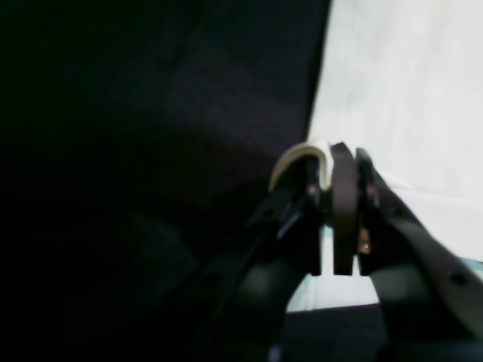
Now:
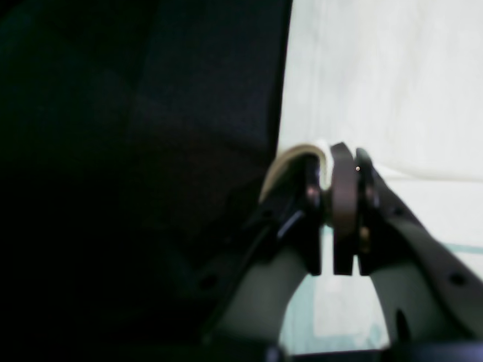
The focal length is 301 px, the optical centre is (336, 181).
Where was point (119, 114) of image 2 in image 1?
[173, 47]
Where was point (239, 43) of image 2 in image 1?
[288, 2]
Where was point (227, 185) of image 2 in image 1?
[266, 124]
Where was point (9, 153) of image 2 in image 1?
[64, 68]
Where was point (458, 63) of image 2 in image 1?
[475, 48]
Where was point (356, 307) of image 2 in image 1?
hidden
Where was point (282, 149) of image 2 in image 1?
[318, 98]
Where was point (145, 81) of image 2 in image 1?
[200, 22]
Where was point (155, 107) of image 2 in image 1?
[207, 46]
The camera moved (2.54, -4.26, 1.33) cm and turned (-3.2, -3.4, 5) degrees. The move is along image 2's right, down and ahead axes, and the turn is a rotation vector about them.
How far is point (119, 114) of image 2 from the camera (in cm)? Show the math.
Match in image 1: (173, 47)
Lens distortion: small
With the camera's turn undone = (173, 47) rotated by (3.2, 3.4, -5) degrees = (180, 45)
Disparity in y = 45 − 114 = -69 px
Pixels from centre = 45 − 181 = -136 px
Depth = (focal length × move down − pixels from centre × move ahead) / disparity = (301 × (-4.26) − (-136) × 1.33) / (-69) = (-1282.26 − (-180.88)) / (-69) = -1101.38 / (-69) = 16.0 cm
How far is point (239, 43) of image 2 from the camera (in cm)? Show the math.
Match in image 1: (288, 2)
Lens distortion: small
With the camera's turn undone = (288, 2) rotated by (3.2, 3.4, -5) degrees = (288, -15)
Disparity in y = -15 − 43 = -58 px
Pixels from centre = -15 − 181 = -196 px
Depth = (focal length × move down − pixels from centre × move ahead) / disparity = (301 × (-4.26) − (-196) × 1.33) / (-58) = (-1282.26 − (-260.68)) / (-58) = -1021.58 / (-58) = 17.6 cm
